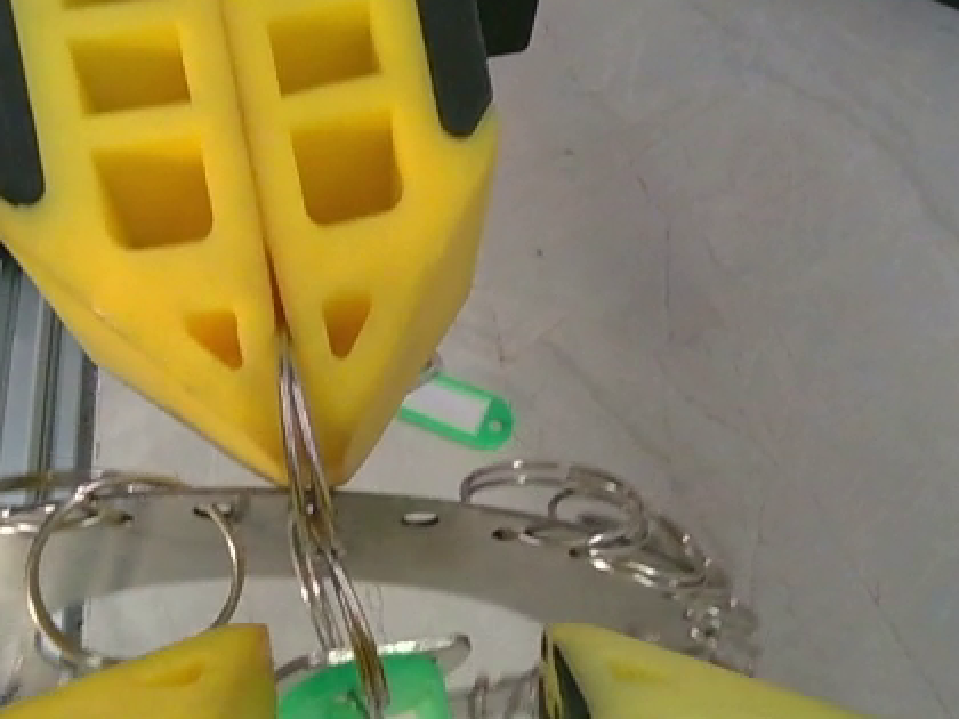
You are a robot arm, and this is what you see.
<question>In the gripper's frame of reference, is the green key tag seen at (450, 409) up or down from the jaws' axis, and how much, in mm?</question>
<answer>down by 95 mm</answer>
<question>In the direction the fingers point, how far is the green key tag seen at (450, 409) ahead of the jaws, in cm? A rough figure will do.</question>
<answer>about 21 cm</answer>
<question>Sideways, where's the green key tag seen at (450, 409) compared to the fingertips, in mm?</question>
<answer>right by 19 mm</answer>
